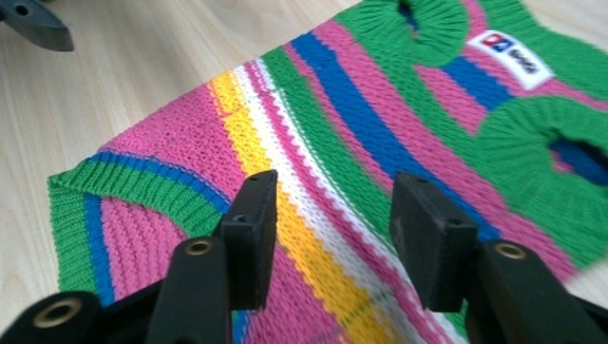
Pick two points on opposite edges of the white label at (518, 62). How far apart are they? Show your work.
Actual size ~ 3.8 cm
Edges: (482, 33), (544, 82)
Size in the image = sqrt((544 - 482)**2 + (82 - 33)**2) = 79 px
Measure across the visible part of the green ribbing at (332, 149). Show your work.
Actual size ~ 1.4 cm
Edges: (318, 160), (343, 142)
Size in the image = sqrt((343 - 318)**2 + (160 - 142)**2) = 31 px
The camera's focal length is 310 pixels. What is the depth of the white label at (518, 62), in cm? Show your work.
Distance from the camera = focal length * actual size / size in the image = 310 * 3.8 / 79 = 14.9 cm
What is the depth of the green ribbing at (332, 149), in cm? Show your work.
Distance from the camera = focal length * actual size / size in the image = 310 * 1.4 / 31 = 14.0 cm
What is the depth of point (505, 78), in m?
0.142
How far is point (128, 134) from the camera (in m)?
0.163
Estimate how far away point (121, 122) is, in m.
0.180
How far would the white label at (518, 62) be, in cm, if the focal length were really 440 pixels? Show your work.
Distance from the camera = focal length * actual size / size in the image = 440 * 3.8 / 79 = 21.2 cm
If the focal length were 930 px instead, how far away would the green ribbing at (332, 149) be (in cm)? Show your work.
Distance from the camera = focal length * actual size / size in the image = 930 * 1.4 / 31 = 42.0 cm
